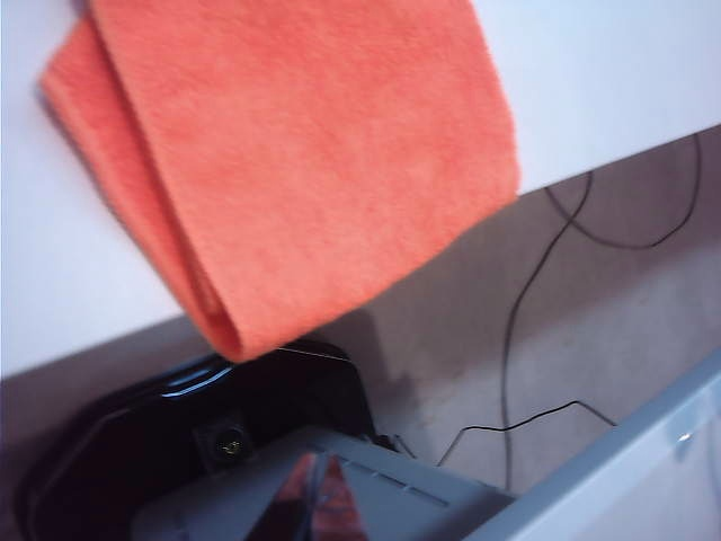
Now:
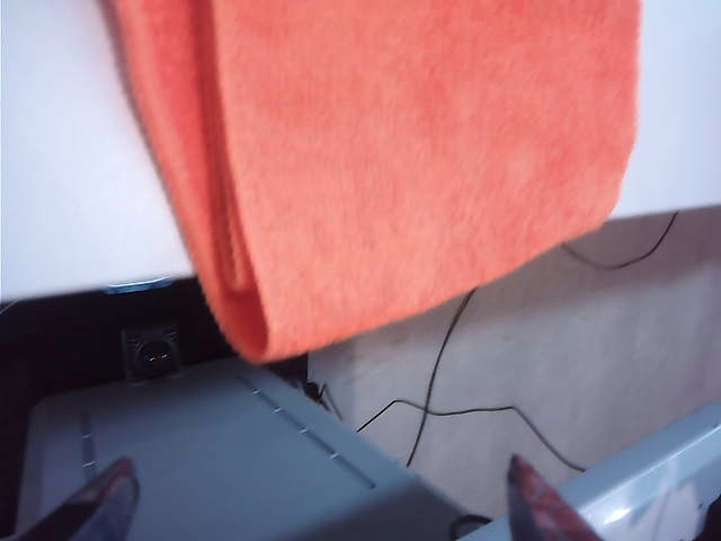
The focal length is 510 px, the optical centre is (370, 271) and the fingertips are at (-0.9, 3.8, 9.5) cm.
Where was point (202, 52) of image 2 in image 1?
[147, 162]
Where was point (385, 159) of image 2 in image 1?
[303, 195]
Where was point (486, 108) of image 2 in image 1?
[374, 138]
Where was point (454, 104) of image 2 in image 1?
[346, 142]
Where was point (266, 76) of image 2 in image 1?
[194, 164]
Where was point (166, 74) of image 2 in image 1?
[127, 184]
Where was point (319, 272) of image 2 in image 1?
[271, 285]
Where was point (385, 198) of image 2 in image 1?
[312, 222]
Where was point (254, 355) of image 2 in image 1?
[235, 357]
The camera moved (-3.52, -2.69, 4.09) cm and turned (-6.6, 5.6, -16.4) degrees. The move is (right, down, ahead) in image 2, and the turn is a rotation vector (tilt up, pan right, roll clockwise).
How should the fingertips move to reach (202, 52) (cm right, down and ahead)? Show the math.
Same point in image 1: (147, 162)
Lens distortion: small
With the camera's turn undone = (147, 162) rotated by (6.6, -5.6, 16.4) degrees = (128, 20)
Disparity in x = 128 − 202 = -74 px
Pixels from centre = 128 − 370 = -242 px
Depth = (focal length × move right − pixels from centre × move ahead) / disparity = (510 × (-3.52) − (-242) × 4.09) / (-74) = (-1795.2 − (-989.78)) / (-74) = -805.42 / (-74) = 10.9 cm
Right of the camera = (x − centre x) × depth / focal length = (202 − 370) × 10.9 / 510 = -3.6 cm
Down from the camera = (y − centre y) × depth / focal length = (52 − 271) × 10.9 / 510 = -4.7 cm
Offset = (right, down, depth) − fingertips = (-3.6, -4.7, 10.9) − (-0.9, 3.8, 9.5) = (-2.7, -8.5, 1.4) cm
Between the fingers? no
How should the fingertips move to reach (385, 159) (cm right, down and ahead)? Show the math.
Same point in image 1: (303, 195)
Lens distortion: small
With the camera's turn undone = (303, 195) rotated by (6.6, -5.6, 16.4) degrees = (284, 109)
Disparity in x = 284 − 385 = -101 px
Pixels from centre = 284 − 370 = -86 px
Depth = (focal length × move right − pixels from centre × move ahead) / disparity = (510 × (-3.52) − (-86) × 4.09) / (-101) = (-1795.2 − (-351.74)) / (-101) = -1443.46 / (-101) = 14.3 cm
Right of the camera = (x − centre x) × depth / focal length = (385 − 370) × 14.3 / 510 = 0.4 cm
Down from the camera = (y − centre y) × depth / focal length = (159 − 271) × 14.3 / 510 = -3.1 cm
Offset = (right, down, depth) − fingertips = (0.4, -3.1, 14.3) − (-0.9, 3.8, 9.5) = (1.3, -6.9, 4.8) cm
Between the fingers? no
